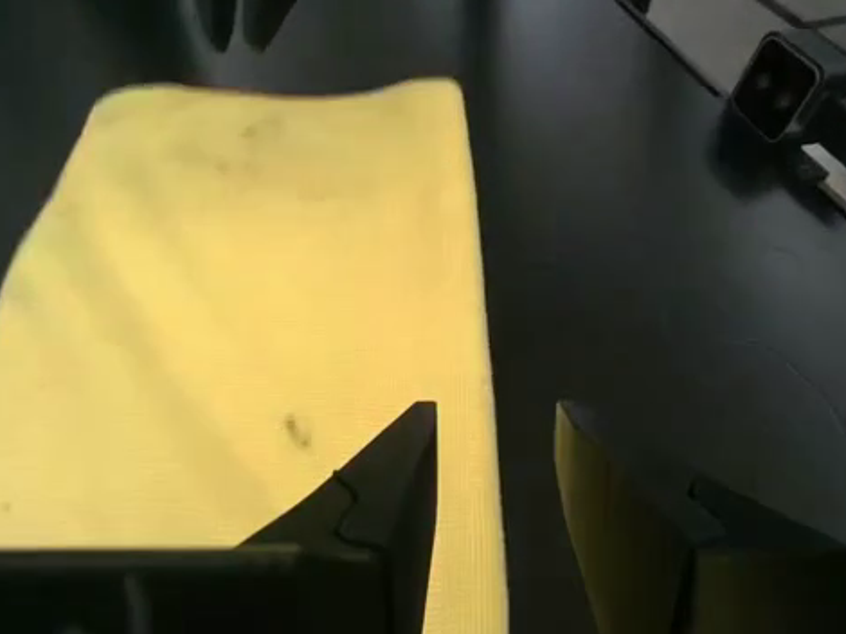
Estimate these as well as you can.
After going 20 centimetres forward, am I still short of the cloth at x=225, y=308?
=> no
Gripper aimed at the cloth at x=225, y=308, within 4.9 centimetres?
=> no
